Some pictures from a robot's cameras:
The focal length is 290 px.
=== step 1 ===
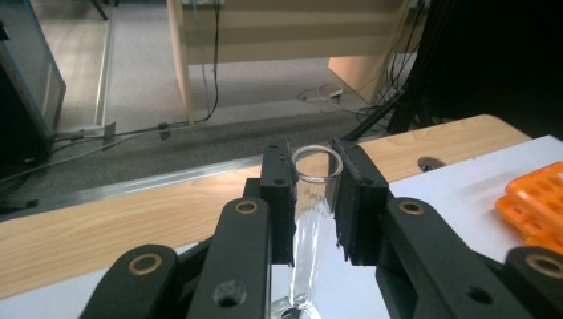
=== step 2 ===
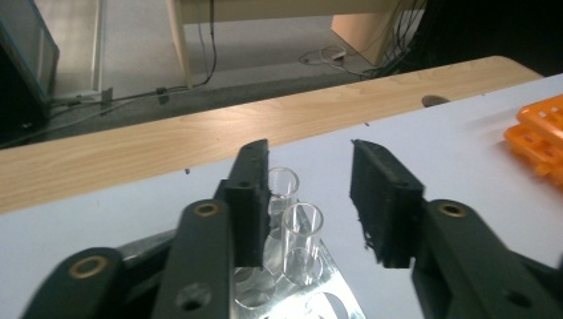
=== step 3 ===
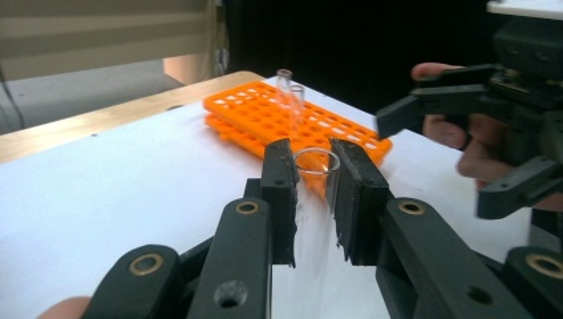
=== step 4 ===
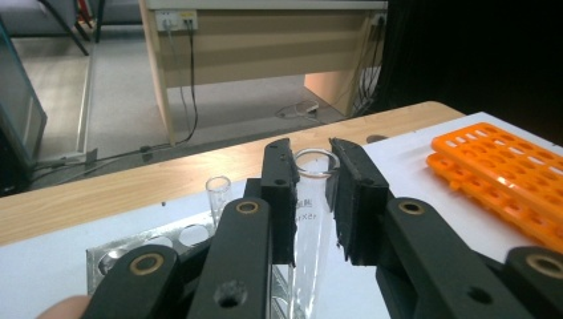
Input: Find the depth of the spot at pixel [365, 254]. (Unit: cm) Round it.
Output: 8
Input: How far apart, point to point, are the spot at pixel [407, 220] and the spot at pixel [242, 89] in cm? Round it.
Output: 230
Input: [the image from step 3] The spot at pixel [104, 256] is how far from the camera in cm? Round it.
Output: 25
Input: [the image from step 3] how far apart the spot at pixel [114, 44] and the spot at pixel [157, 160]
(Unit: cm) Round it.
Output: 139
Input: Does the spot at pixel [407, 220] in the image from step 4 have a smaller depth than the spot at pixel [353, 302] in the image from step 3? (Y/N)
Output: Y
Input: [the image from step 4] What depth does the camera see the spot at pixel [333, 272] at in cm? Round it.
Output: 26
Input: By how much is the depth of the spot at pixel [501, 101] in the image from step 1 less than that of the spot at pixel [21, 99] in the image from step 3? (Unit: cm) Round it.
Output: 55
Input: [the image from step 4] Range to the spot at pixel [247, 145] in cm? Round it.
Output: 45
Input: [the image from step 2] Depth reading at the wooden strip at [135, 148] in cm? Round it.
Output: 30
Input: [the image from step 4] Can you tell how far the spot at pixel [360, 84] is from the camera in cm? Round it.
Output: 186
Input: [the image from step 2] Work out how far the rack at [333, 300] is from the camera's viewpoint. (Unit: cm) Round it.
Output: 12
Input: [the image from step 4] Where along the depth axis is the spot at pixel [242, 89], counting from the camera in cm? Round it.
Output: 227
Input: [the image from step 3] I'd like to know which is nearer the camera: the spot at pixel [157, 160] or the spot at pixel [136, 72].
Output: spot at pixel [157, 160]
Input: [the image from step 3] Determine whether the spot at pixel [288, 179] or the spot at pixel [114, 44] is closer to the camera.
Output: spot at pixel [288, 179]
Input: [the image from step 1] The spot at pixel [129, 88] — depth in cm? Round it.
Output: 177
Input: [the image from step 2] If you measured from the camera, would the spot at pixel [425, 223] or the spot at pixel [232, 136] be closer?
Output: spot at pixel [425, 223]
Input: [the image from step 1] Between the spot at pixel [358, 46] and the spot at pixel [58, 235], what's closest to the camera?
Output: spot at pixel [58, 235]
